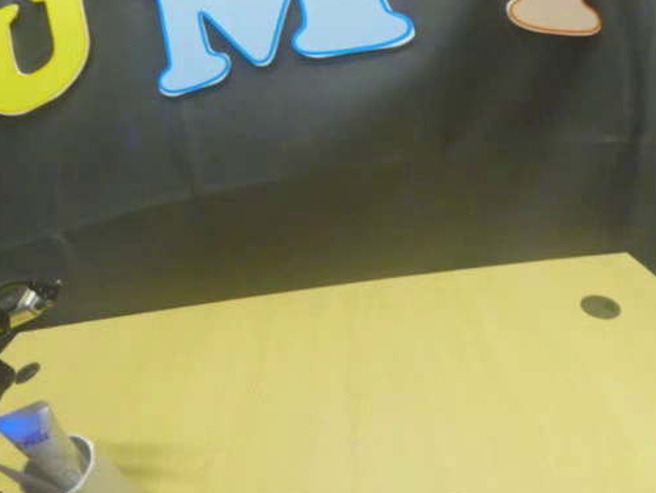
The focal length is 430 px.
Prompt: Give an estimate of the distance between the light wooden desk located at (538, 412) and the point at (633, 138). Roughly is fine.
Response: Roughly 0.46 m.

Prompt: From the camera, how far is the light wooden desk located at (538, 412)? Roughly is fine.
Response: Roughly 0.32 m.

Prompt: Seen from the camera, which is farther off, the cup located at (98, 491) or the point at (16, 165)?
Response: The point at (16, 165).

Prompt: How far is the point at (16, 165) to the cup located at (98, 491)? Roughly is fine.
Response: Roughly 0.67 m.

Prompt: i need the depth for the point at (9, 346)
Roughly is fine.
Response: Roughly 0.64 m.

Prompt: In this image, is the point at (470, 209) over 1 m away from the camera? Reply YES or NO.
Response: NO.

Prompt: Which is nearer in depth, the point at (633, 138) or the point at (284, 450)?
Response: The point at (284, 450).

Prompt: Depth reading at the point at (88, 62)? Roughly is fine.
Response: Roughly 0.54 m.

